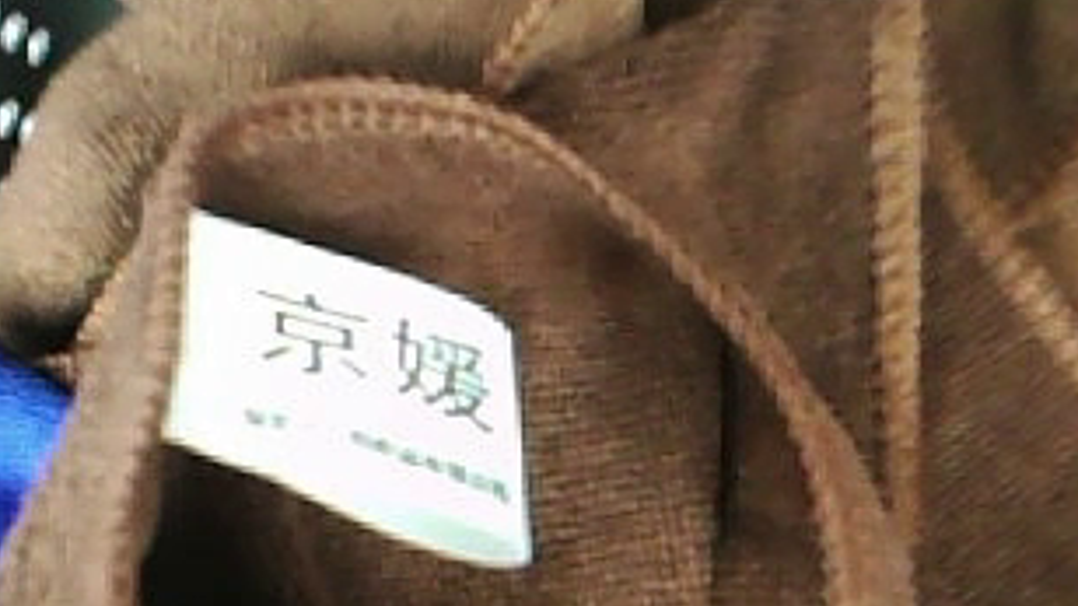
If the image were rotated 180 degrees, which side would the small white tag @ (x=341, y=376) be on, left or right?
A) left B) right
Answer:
B)
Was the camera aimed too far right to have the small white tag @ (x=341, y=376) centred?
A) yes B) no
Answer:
A)
